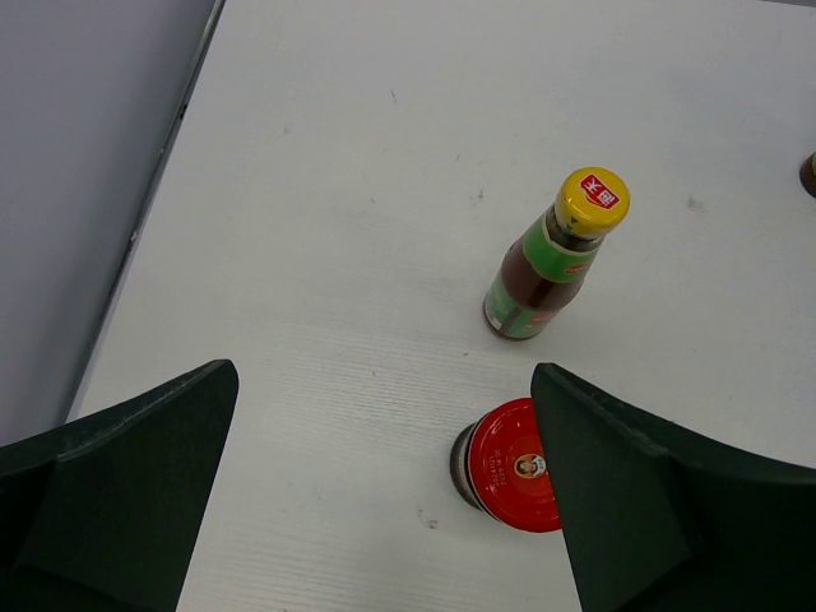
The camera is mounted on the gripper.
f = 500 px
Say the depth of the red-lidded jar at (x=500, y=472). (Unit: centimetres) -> Its depth is about 24.4 cm.
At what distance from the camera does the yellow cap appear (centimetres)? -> Approximately 22.5 cm.
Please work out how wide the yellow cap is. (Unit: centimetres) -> Approximately 3.3 cm.
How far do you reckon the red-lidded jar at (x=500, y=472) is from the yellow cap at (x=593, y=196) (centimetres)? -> That's roughly 13.8 cm.
